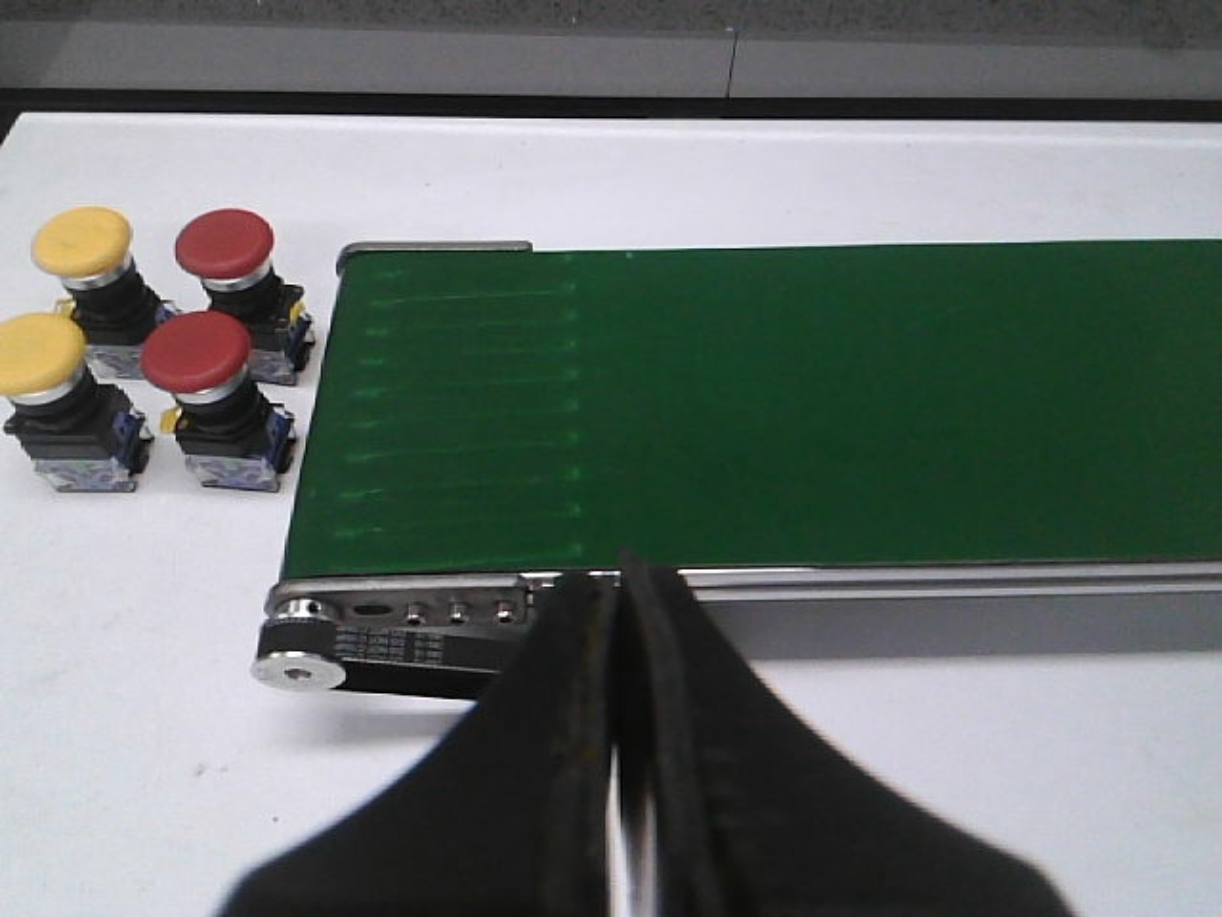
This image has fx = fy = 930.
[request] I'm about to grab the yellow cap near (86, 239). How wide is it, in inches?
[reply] 1.5 in.
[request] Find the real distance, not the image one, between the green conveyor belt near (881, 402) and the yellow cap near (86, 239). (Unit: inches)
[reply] 12.5 in.
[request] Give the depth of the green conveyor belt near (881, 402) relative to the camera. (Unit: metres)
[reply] 0.342 m.
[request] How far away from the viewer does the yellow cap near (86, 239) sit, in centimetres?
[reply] 37.9 cm.
